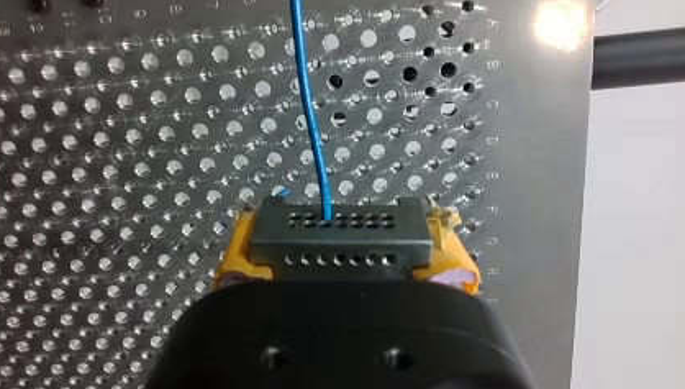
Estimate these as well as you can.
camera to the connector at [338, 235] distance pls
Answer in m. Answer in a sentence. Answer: As far as I can tell, the connector at [338, 235] is 0.116 m from the camera.
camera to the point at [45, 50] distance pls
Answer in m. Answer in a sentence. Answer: As far as I can tell, the point at [45, 50] is 0.278 m from the camera.
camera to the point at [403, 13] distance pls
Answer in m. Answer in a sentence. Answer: As far as I can tell, the point at [403, 13] is 0.269 m from the camera.
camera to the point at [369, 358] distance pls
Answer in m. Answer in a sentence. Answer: As far as I can tell, the point at [369, 358] is 0.072 m from the camera.
